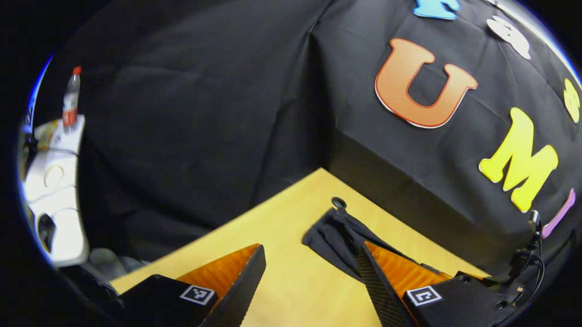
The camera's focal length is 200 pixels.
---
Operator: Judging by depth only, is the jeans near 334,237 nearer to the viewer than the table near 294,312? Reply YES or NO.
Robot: NO.
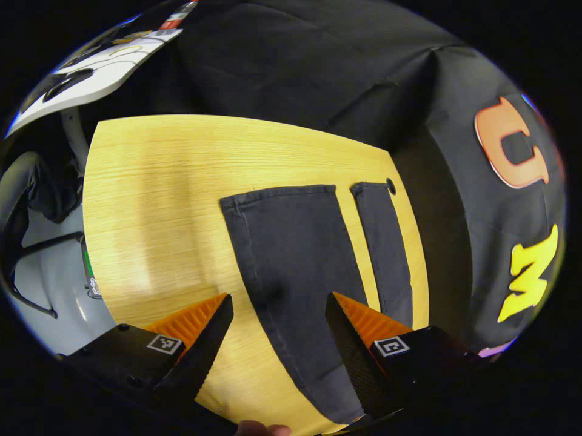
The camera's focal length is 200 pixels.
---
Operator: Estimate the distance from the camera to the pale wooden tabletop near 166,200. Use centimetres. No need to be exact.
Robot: 15 cm.
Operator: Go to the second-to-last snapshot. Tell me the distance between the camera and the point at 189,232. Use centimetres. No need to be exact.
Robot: 82 cm.
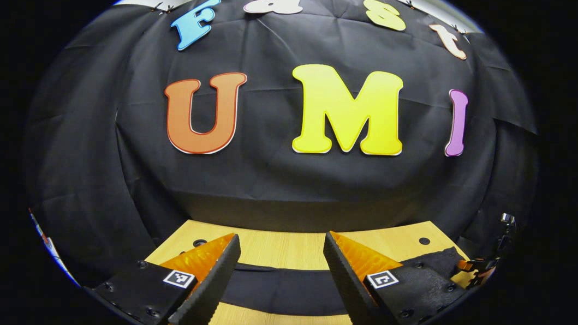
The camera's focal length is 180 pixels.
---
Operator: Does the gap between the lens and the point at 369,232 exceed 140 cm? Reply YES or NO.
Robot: NO.
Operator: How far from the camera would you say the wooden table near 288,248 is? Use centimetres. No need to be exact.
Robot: 56 cm.
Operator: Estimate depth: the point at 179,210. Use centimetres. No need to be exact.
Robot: 66 cm.
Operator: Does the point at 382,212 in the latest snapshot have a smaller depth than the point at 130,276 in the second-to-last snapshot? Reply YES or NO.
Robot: NO.
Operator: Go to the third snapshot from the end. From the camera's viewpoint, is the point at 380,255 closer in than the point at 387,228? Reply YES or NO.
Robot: YES.
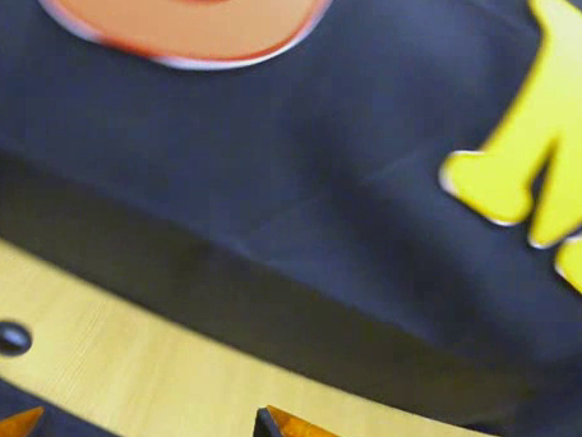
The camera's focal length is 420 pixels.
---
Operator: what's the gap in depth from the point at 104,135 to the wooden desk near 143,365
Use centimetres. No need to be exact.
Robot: 7 cm.
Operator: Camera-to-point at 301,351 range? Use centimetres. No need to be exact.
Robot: 53 cm.
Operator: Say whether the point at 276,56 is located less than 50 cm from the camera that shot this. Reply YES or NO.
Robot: YES.
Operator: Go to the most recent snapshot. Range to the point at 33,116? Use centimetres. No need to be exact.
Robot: 36 cm.
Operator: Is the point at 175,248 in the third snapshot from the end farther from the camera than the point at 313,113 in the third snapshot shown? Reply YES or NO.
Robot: NO.
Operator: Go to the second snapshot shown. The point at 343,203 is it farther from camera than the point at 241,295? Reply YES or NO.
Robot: YES.
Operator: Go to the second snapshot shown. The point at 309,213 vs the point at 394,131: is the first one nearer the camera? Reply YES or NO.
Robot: YES.
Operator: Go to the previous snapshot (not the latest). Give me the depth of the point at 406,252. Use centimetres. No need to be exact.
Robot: 46 cm.
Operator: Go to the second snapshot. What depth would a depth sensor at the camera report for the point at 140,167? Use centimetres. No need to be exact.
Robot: 14 cm.
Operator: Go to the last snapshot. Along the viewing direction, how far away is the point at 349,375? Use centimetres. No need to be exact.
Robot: 56 cm.
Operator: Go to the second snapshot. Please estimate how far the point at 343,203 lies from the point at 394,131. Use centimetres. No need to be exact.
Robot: 50 cm.
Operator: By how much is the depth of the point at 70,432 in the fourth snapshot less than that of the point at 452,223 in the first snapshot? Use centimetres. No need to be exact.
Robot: 20 cm.
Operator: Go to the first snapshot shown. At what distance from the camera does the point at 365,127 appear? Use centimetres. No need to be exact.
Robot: 62 cm.
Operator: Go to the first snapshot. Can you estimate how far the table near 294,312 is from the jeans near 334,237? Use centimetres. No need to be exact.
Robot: 24 cm.
